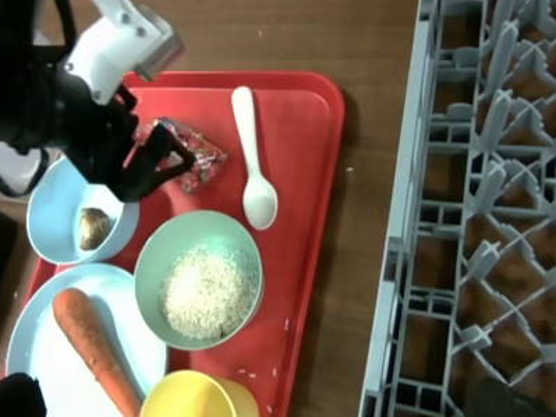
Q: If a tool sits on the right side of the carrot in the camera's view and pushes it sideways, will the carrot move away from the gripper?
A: yes
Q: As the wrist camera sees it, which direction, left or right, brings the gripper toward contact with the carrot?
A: left
